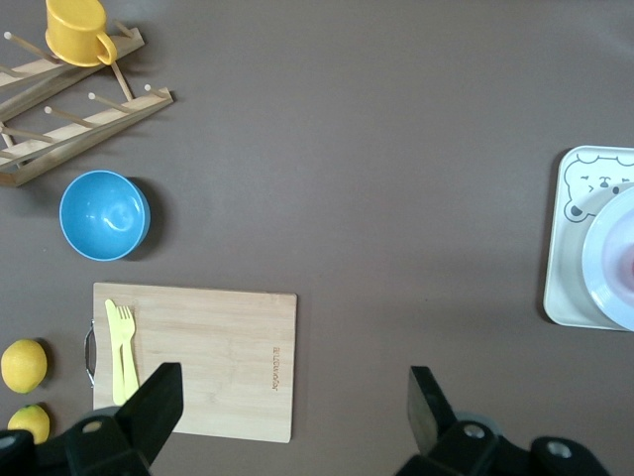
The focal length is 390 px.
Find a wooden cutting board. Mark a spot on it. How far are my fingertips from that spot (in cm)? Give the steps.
Where the fingertips would meet: at (295, 387), depth ≈ 16.4 cm
Wooden cutting board: at (213, 357), depth ≈ 60.8 cm
Forward = object depth - fingertip depth = 60.8 - 16.4 = 44.4 cm
Right of the fingertips ≈ -15.9 cm
Down from the fingertips ≈ 12.0 cm
Straight-line distance = sqrt(forward^2 + right^2 + down^2) = sqrt(44.4^2 + (-15.9)^2 + 12.0^2) = 48.7 cm
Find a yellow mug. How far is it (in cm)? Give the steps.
Pixel: (79, 31)
Edge pixels: (46, 33), (106, 33)
Apparent size = 106 - 46 = 60 px
True size ≈ 7.6 cm
Distance = focal length * true size / apparent size = 390 * 7.6 / 60 = 49.4 cm
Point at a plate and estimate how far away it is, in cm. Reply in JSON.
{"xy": [611, 253], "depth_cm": 56.3}
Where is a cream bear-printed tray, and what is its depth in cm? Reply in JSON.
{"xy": [567, 248], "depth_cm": 56.7}
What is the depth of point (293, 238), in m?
0.600
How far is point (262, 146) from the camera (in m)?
0.596
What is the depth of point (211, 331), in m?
0.605
